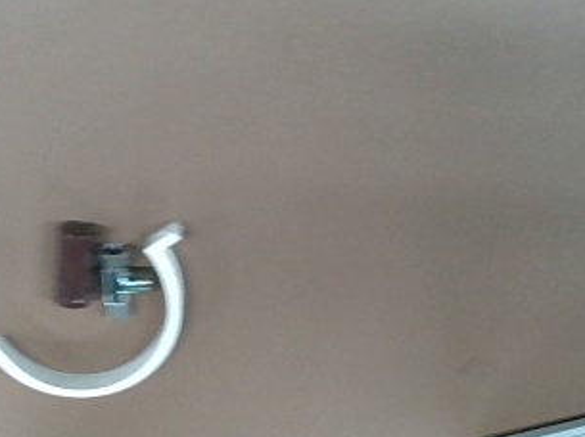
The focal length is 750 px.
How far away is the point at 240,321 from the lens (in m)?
0.591

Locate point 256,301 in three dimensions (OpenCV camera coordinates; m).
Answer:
(-0.029, 0.066, 0.586)

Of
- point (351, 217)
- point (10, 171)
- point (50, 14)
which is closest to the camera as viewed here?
point (50, 14)

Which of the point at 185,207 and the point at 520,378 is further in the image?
the point at 520,378

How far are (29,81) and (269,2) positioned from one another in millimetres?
173

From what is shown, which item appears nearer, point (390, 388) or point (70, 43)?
point (70, 43)

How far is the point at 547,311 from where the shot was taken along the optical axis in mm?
622

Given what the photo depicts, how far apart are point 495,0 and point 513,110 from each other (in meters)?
0.078

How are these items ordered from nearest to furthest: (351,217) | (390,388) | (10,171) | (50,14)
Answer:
1. (50,14)
2. (10,171)
3. (351,217)
4. (390,388)

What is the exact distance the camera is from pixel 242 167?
0.547 meters

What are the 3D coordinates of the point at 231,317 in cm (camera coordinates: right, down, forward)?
(-4.9, 7.9, 58.9)

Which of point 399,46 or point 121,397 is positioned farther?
point 121,397

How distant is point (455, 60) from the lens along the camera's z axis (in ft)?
1.774

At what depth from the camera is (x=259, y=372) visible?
0.610 meters

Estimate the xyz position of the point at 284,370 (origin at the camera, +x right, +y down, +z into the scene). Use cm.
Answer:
(-0.7, 12.6, 61.2)

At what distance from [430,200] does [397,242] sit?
40 mm

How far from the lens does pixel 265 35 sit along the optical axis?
1.697ft

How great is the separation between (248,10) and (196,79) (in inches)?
2.27

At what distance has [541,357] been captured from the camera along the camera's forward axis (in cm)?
63.7

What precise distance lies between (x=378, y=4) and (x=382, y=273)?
0.200 m

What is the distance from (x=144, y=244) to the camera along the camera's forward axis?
558mm

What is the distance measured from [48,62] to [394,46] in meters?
0.238

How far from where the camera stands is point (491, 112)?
0.558 meters
